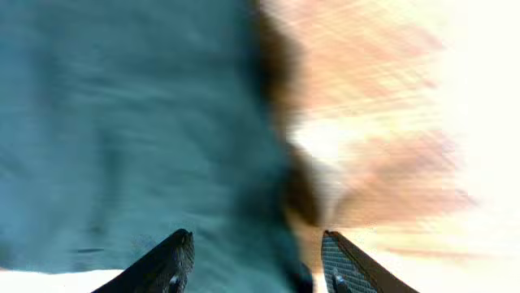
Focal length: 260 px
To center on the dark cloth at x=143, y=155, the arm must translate left.
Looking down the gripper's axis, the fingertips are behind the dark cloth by fifty-two millimetres.
